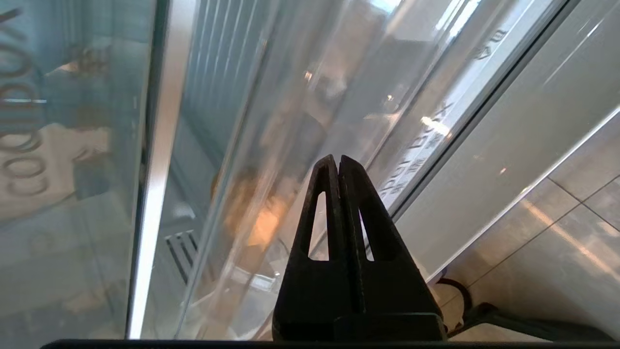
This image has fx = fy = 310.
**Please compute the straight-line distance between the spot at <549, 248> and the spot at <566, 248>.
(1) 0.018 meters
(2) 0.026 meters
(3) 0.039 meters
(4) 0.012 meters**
3

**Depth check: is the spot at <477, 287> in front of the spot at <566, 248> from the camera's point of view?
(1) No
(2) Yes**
1

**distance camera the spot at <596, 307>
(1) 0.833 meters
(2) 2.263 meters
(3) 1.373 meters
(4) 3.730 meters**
1

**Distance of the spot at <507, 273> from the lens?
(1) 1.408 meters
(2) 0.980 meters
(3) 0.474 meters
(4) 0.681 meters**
2

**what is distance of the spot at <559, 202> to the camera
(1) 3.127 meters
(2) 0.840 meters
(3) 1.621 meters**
2

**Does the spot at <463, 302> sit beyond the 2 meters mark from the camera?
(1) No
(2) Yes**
1

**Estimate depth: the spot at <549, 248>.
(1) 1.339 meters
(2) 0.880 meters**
2

